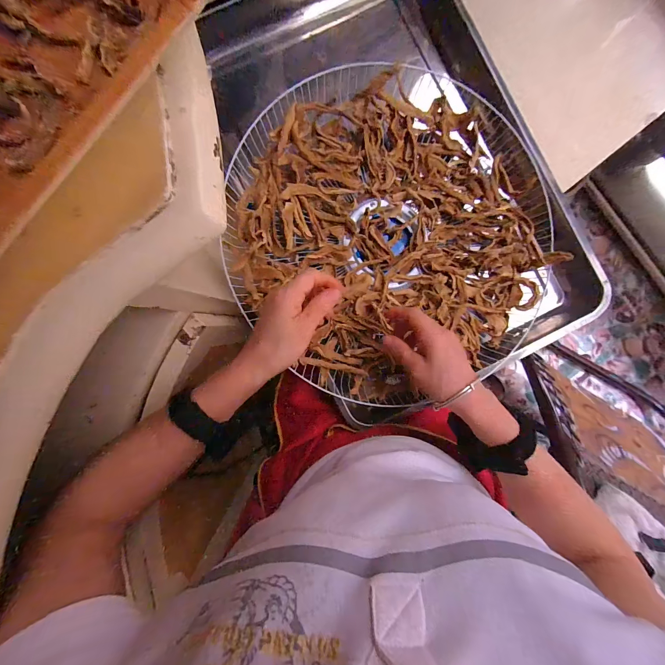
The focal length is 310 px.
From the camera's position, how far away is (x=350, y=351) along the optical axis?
0.405 m

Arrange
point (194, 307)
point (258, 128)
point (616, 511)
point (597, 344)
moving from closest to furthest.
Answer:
point (194, 307) → point (258, 128) → point (616, 511) → point (597, 344)

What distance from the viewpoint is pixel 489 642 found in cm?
13.8

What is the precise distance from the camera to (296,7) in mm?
451

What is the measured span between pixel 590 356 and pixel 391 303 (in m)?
0.820

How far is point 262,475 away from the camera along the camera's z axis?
0.428 m

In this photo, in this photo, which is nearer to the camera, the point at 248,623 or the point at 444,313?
the point at 248,623

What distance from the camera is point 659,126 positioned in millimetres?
723

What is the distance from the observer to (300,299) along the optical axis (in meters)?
0.300

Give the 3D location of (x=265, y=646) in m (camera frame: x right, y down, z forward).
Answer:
(-0.031, 0.145, 0.145)

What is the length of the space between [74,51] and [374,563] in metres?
0.297

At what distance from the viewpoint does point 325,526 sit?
18.5 cm

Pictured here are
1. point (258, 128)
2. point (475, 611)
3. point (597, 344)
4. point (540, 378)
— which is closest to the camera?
point (475, 611)

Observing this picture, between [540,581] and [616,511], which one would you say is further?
[616,511]

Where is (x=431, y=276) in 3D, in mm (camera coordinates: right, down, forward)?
(136, -77, 432)

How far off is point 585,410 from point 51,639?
31.27 inches

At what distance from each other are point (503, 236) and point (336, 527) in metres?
0.430

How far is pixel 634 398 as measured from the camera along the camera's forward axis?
892mm

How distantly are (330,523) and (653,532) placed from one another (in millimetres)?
597

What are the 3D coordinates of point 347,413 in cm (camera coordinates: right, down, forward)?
(2.0, 11.1, 42.7)

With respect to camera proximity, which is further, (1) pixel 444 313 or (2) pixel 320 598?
(1) pixel 444 313

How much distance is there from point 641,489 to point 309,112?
31.09 inches

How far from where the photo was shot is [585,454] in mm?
522
